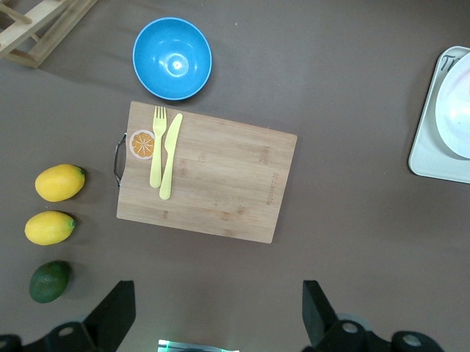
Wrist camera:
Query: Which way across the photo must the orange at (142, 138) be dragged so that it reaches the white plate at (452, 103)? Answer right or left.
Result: right
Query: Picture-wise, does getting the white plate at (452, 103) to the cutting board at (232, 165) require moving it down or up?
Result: down
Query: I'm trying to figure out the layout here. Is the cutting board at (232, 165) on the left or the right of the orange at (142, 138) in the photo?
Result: right
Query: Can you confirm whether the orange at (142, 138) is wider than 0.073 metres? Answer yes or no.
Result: no
